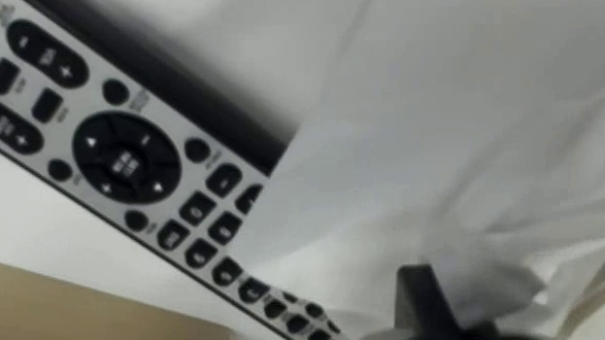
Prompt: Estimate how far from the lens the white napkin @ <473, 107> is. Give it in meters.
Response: approx. 0.155 m

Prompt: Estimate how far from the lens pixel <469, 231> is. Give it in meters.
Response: approx. 0.151 m

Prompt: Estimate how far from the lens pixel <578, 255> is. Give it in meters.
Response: approx. 0.146 m

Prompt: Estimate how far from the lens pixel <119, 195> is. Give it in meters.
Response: approx. 0.202 m

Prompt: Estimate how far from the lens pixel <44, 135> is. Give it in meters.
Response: approx. 0.196 m

